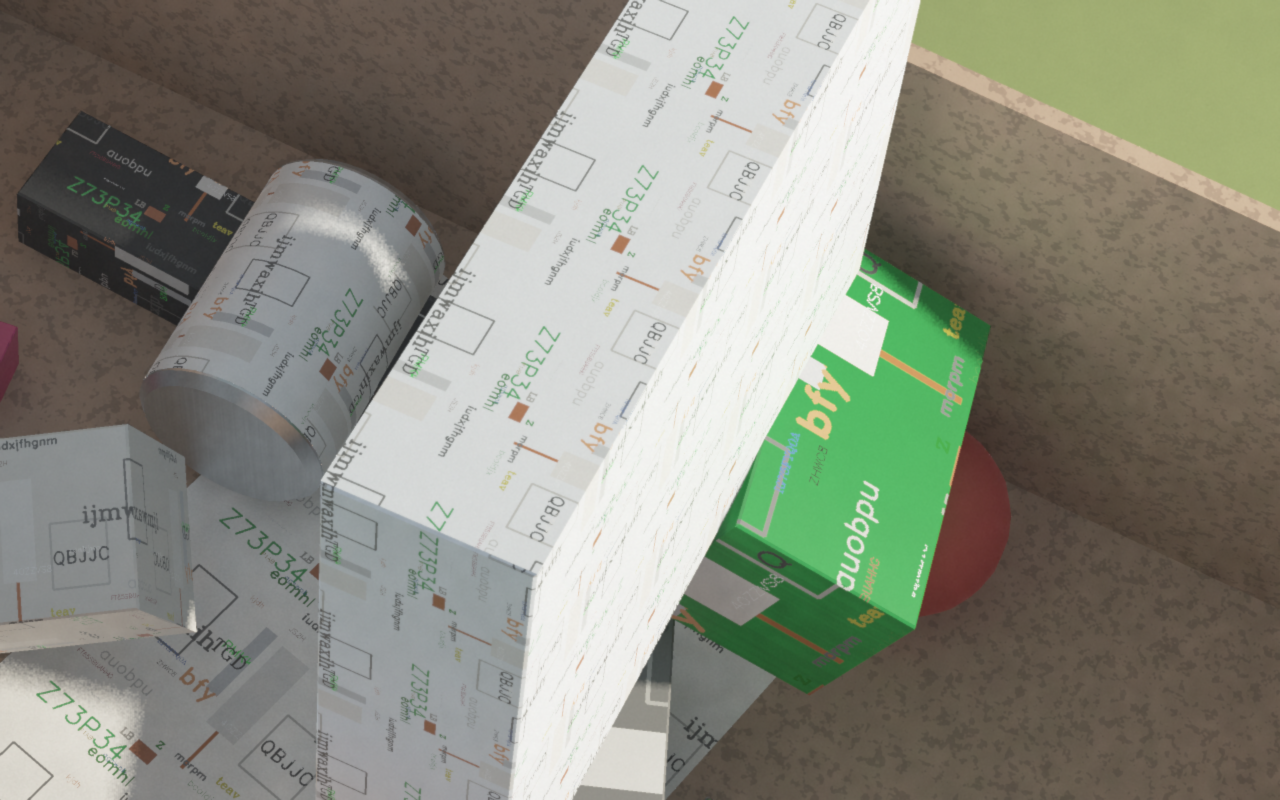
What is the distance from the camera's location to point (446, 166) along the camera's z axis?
49.48 inches

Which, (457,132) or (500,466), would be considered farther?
(457,132)

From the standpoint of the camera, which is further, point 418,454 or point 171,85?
point 171,85

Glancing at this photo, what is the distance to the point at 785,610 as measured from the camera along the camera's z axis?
1085 mm

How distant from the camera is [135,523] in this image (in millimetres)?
1065

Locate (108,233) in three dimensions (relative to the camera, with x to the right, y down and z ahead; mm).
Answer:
(-198, -62, 1220)

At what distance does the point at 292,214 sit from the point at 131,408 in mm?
100

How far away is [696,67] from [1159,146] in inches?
65.93

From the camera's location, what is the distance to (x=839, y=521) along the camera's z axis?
1075mm

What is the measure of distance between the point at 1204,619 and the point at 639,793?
0.268m

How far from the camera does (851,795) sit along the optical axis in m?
1.194

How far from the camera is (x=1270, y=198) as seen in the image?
252.9cm

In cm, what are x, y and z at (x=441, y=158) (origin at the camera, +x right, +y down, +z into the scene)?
(-7.6, -9.2, 125.4)

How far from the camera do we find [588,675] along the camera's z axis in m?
0.934

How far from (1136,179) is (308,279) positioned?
300mm

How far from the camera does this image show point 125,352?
1238 millimetres

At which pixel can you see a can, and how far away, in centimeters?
[293,330], 116.9 centimeters

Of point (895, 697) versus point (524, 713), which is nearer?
point (524, 713)
